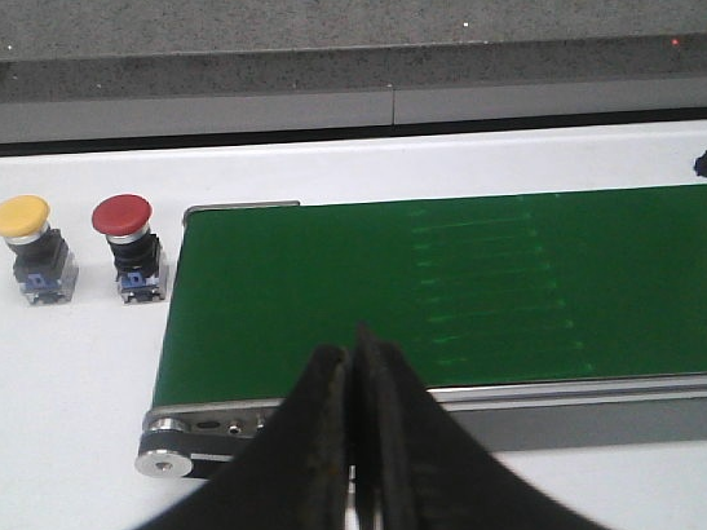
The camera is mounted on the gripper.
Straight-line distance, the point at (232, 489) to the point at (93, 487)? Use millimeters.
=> approximately 345 mm
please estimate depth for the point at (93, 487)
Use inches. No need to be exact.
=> approximately 15 in
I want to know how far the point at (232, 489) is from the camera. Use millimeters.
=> approximately 72 mm
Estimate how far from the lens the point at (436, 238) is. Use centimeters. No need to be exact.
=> approximately 41 cm
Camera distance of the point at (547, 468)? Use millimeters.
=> approximately 380 mm
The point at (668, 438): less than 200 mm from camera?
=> no
